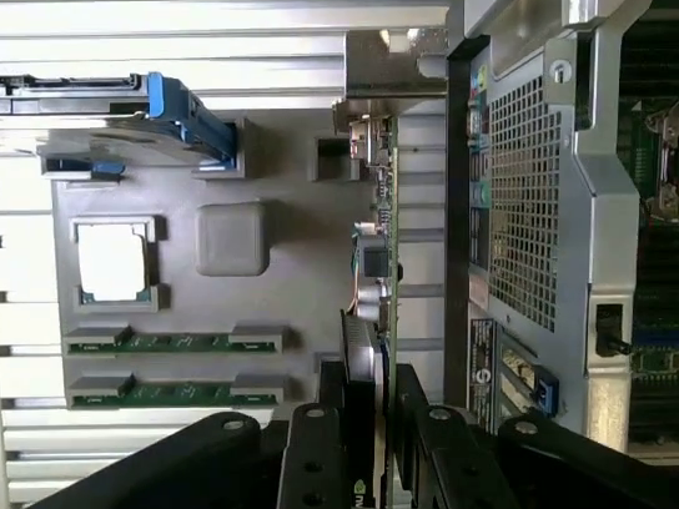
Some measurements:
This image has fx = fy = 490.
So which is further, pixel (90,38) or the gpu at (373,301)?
Pixel (90,38), it's more distant.
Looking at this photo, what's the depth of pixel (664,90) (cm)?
It's about 32 cm away.
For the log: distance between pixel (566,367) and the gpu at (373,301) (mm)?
Approximately 101 mm.
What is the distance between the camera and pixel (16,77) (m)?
Estimated at 0.18 m.
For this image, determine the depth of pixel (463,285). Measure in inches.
I'd say 13 in.
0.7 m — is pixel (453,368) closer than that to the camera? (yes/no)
Yes
